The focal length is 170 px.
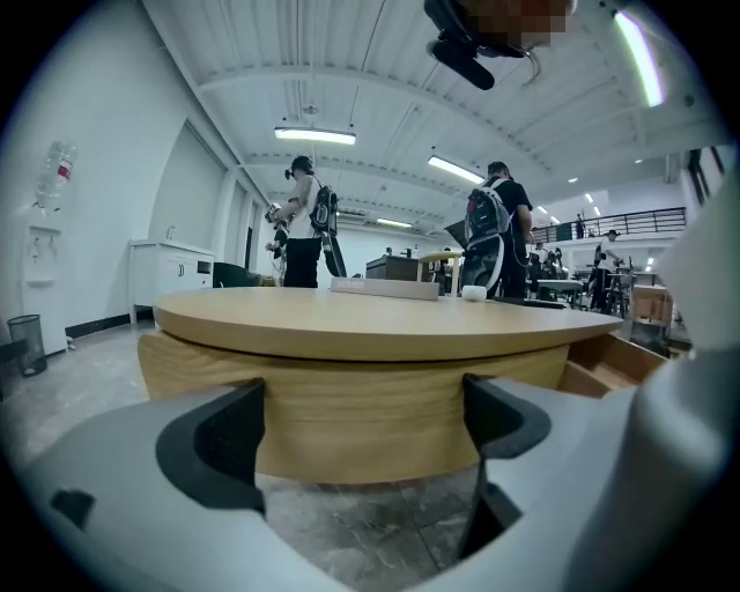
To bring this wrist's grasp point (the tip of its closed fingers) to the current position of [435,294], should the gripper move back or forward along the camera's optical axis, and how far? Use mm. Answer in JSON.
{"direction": "forward", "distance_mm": 246}

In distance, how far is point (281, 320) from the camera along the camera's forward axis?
97 millimetres

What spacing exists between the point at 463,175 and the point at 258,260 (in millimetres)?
5355

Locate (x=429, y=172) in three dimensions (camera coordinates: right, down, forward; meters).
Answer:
(1.279, -2.584, 3.152)

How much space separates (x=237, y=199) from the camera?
3196 mm

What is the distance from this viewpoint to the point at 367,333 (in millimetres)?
86

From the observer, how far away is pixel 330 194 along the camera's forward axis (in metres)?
1.340

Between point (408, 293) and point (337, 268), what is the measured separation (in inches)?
42.93

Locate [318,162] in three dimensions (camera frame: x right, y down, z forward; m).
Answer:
(-0.997, -2.620, 2.901)

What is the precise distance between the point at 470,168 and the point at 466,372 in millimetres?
4094

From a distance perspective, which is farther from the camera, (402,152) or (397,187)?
(397,187)

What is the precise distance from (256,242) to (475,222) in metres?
5.145

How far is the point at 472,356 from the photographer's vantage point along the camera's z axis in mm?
93

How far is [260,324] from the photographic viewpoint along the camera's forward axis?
8.3 centimetres

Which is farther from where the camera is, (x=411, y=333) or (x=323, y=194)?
(x=323, y=194)

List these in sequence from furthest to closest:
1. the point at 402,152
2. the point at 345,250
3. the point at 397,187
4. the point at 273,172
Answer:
1. the point at 345,250
2. the point at 397,187
3. the point at 273,172
4. the point at 402,152

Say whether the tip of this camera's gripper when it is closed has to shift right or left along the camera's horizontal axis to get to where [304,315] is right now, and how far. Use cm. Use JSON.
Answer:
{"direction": "left", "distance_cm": 5.4}

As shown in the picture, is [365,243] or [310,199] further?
[365,243]

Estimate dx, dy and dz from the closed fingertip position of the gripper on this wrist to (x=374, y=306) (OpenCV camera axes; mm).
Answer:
(-2, -39, 91)

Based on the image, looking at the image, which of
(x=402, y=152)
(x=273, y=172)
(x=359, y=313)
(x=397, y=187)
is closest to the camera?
(x=359, y=313)

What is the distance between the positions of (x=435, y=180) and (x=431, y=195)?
28.04 inches

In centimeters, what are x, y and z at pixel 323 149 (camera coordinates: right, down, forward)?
(-84.7, -268.6, 262.9)

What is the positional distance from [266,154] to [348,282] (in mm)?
3996

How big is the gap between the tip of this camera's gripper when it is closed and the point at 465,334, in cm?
5.9

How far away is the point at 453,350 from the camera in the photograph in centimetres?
9.1

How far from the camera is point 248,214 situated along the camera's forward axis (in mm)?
3551

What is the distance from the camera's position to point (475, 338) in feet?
0.305
